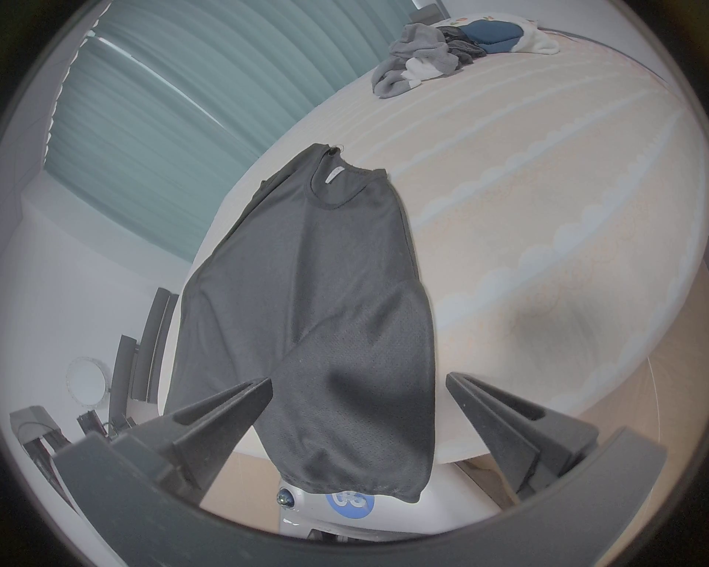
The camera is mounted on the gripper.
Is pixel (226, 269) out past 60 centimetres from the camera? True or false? false
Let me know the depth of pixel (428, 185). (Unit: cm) 15.0 centimetres from the camera.
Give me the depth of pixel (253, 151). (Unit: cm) Maybe 123.3 centimetres.
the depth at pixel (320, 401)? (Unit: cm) Roughly 11.6 centimetres.
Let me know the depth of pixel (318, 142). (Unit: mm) Maybe 387 millimetres.
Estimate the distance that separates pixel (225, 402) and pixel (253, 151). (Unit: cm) roughly 177.8 centimetres
